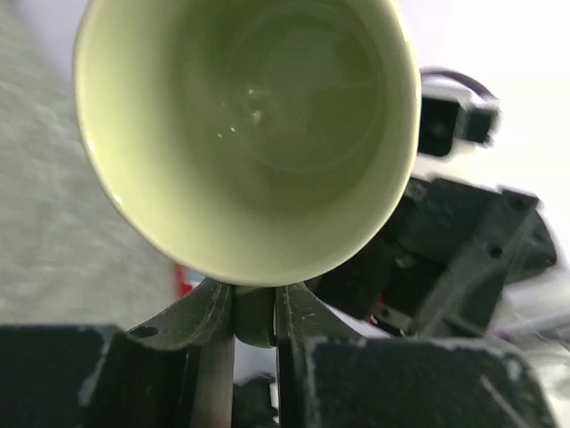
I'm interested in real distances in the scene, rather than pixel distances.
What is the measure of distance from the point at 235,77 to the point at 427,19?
1.908 feet

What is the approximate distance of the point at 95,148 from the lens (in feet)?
0.313

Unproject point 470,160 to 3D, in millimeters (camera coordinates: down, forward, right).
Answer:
(-101, 715, 349)

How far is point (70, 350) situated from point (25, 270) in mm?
533

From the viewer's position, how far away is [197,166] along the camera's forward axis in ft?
0.448

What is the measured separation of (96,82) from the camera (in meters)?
0.098

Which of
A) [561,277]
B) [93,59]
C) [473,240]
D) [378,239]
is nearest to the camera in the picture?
[93,59]

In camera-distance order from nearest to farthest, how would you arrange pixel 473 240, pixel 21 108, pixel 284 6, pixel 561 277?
pixel 284 6
pixel 473 240
pixel 21 108
pixel 561 277

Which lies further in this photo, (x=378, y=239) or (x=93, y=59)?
(x=378, y=239)

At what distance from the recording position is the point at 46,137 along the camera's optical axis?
576mm

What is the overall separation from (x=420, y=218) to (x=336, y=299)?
0.237 ft

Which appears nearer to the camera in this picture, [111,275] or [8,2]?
[111,275]

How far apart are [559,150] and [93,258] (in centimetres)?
82.0

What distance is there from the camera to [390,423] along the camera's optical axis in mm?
30

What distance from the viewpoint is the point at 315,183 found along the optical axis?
0.151 metres

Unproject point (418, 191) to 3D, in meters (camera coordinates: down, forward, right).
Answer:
(-0.014, 0.242, 0.085)

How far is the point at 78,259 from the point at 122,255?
0.284 ft

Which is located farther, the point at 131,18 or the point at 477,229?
the point at 477,229

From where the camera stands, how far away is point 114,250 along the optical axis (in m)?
0.607

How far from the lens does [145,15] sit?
0.105 m

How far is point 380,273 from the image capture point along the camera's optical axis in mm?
233

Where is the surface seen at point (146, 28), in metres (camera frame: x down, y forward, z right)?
(-0.054, 0.109, -0.041)

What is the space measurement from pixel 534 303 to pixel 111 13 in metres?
0.978
